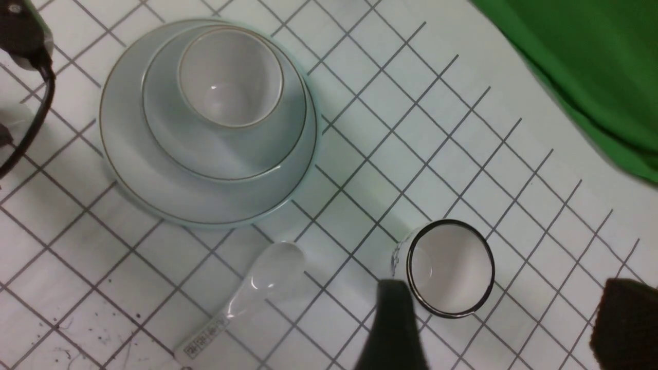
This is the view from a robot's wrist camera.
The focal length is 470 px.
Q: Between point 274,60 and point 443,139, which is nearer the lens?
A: point 274,60
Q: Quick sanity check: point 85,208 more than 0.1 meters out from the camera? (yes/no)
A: yes
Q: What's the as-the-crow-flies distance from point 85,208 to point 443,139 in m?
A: 0.329
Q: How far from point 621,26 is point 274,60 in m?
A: 0.328
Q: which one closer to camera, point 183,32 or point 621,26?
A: point 183,32
